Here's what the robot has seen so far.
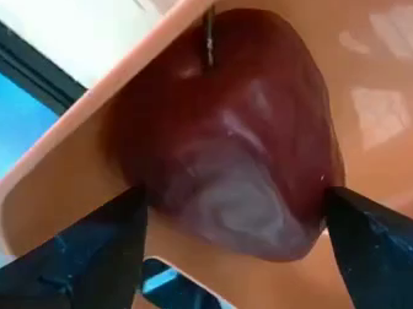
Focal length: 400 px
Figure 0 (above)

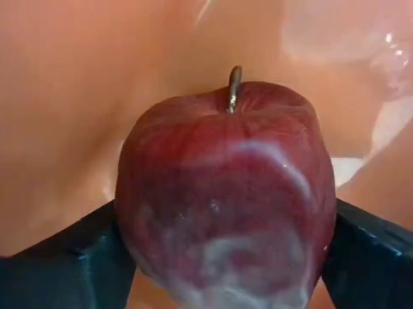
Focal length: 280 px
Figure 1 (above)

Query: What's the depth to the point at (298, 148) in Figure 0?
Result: It's about 100mm away.
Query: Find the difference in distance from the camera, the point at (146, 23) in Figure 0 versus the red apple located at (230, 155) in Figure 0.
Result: Roughly 53mm.
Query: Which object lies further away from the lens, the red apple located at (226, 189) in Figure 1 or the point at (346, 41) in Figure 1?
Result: the point at (346, 41) in Figure 1
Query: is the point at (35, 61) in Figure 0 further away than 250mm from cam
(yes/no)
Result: no
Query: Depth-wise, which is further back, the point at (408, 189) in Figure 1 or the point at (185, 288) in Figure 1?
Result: That would be the point at (408, 189) in Figure 1.
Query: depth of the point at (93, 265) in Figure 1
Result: Roughly 60mm.
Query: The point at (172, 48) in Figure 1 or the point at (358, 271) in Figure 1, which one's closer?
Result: The point at (358, 271) in Figure 1, I think.
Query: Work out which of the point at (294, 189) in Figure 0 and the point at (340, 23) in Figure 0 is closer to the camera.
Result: Pretty sure it's the point at (294, 189) in Figure 0.
